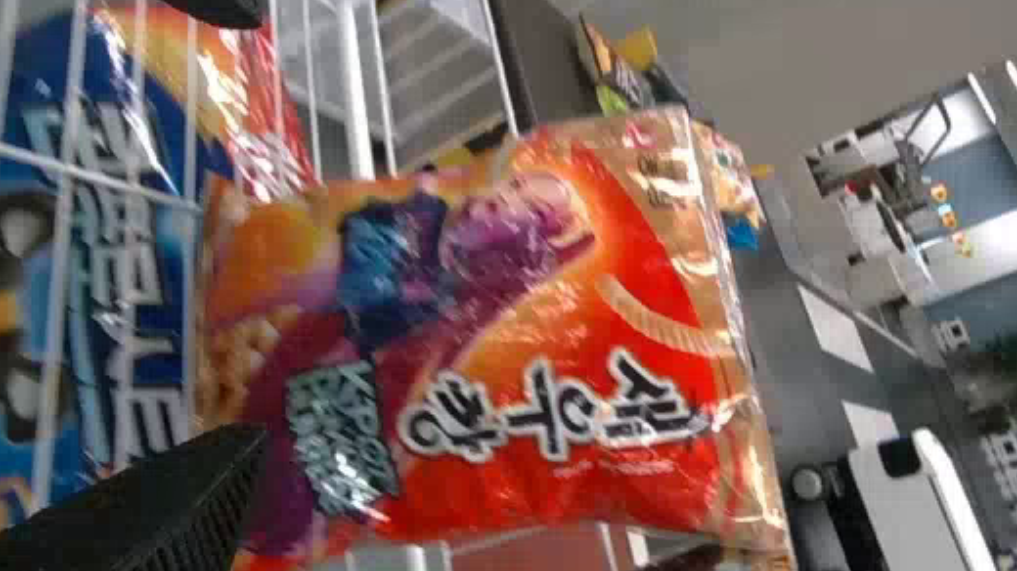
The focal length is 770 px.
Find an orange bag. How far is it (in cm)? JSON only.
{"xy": [491, 345], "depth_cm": 24.6}
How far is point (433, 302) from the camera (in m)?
0.254
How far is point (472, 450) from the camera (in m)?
0.241
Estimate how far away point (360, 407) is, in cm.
24.3
